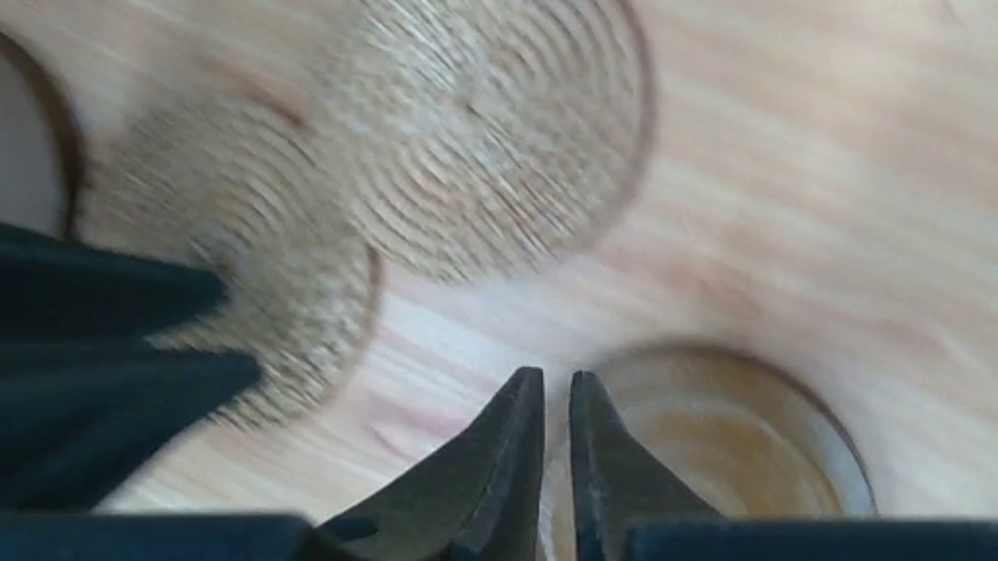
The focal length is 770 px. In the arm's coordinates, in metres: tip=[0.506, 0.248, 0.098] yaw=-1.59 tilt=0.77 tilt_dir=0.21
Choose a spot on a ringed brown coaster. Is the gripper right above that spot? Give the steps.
Ringed brown coaster: at (483, 93)
Going straight down, the gripper lands at: (619, 325)
Offset right in the picture ≈ -0.039 m
Offset up in the picture ≈ 0.066 m
Picture right, in the arm's axes = (cos(yaw), sin(yaw)) = (cos(-1.59), sin(-1.59)) = (-0.019, -1.000)
Picture up, in the arm's axes = (-sin(yaw), cos(yaw)) = (1.000, -0.019)
Move = offset right × picture right + offset up × picture up = -0.039 × (-0.019, -1.000) + 0.066 × (1.000, -0.019) = (0.067, 0.038) m
New position = tip + move = (0.506, 0.248) + (0.067, 0.038) = (0.573, 0.286) m
Length of the move = √(0.067² + 0.038²) = 0.077 m
Lined up (within 0.02 m)? 0.077 ≥ 0.02, so no
